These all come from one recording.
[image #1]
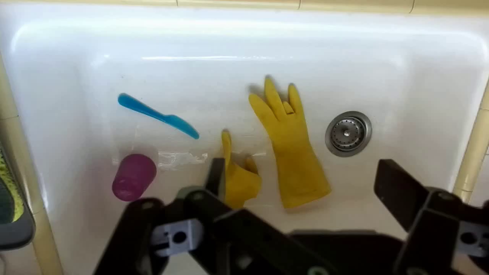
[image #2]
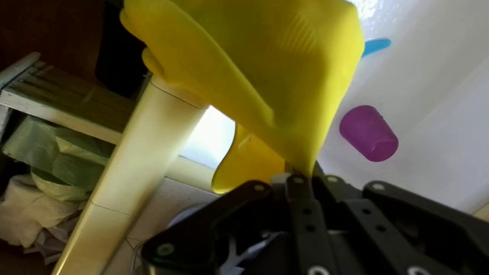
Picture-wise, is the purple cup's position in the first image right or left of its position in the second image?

left

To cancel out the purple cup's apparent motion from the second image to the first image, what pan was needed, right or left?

left

